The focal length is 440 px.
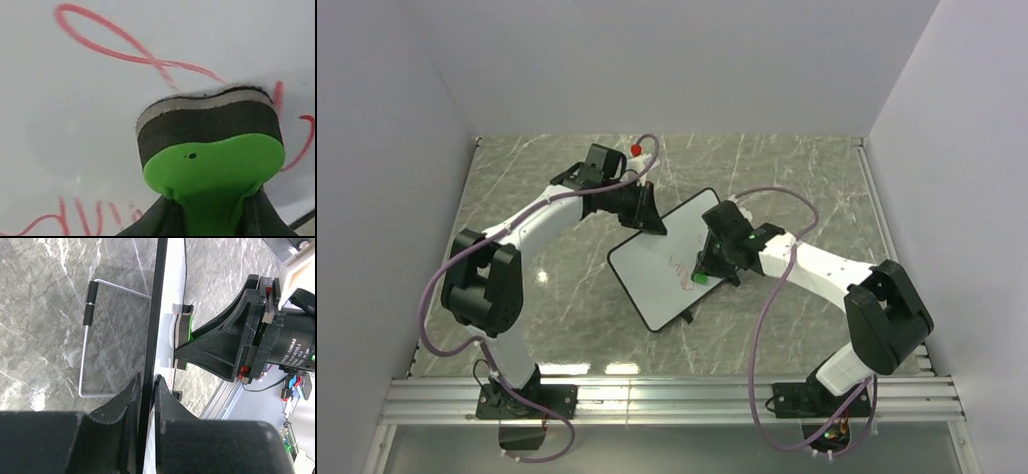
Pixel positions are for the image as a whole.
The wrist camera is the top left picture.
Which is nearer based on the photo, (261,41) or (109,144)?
(261,41)

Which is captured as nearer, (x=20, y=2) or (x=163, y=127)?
(x=20, y=2)

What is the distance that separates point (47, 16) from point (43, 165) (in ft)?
0.176

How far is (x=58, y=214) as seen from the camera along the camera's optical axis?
155 mm

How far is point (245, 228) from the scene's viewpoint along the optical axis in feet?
0.420

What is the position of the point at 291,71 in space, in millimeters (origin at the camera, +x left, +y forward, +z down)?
(-36, 114, -13)

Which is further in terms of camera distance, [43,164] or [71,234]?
[71,234]

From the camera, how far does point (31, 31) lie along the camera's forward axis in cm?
10.0

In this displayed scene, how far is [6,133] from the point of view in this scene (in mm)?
124

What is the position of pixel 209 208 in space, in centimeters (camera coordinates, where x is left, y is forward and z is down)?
(-1.5, 12.7, 2.7)

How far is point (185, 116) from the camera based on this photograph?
0.113 metres

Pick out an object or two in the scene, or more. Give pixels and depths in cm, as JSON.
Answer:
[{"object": "eraser", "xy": [211, 153], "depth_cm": 11.2}]

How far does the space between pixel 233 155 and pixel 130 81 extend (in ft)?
0.107

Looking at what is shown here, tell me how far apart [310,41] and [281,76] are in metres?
0.012

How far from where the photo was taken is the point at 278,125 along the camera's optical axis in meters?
0.113

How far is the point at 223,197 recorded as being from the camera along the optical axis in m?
0.124

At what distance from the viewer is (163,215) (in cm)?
11.2
